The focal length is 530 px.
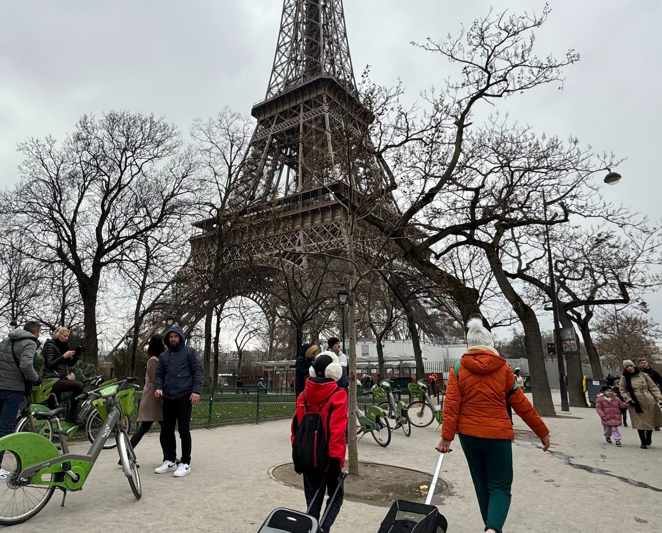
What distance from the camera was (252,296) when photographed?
26649 mm

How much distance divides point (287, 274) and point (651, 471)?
16442 mm

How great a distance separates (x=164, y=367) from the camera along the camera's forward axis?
656cm

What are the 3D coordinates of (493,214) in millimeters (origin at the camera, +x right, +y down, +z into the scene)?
(4303, -1408, 14372)

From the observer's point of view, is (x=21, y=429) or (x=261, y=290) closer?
(x=21, y=429)

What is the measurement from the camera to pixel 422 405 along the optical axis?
13.7m

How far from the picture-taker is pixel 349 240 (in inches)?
324

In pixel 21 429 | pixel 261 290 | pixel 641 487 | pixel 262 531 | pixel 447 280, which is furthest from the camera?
pixel 261 290

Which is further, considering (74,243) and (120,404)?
(74,243)

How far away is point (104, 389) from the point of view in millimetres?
5600

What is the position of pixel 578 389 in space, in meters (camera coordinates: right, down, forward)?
(11.94, 5.87, 26.79)

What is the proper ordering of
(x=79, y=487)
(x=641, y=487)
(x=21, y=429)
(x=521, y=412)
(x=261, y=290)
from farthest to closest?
(x=261, y=290) → (x=641, y=487) → (x=21, y=429) → (x=79, y=487) → (x=521, y=412)

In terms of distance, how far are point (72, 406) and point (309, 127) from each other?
2808cm

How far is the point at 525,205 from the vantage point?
1369cm

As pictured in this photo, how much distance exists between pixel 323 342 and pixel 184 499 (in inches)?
1101

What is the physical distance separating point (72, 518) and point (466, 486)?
4.45 metres

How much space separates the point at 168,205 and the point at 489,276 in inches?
501

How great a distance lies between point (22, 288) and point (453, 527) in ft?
122

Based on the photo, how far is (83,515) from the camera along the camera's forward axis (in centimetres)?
491

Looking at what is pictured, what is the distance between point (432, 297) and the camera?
16.8 metres

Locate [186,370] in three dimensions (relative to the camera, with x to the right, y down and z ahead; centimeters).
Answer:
(-179, 127, 657)

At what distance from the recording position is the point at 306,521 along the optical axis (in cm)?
323

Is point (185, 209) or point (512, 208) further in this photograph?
point (185, 209)
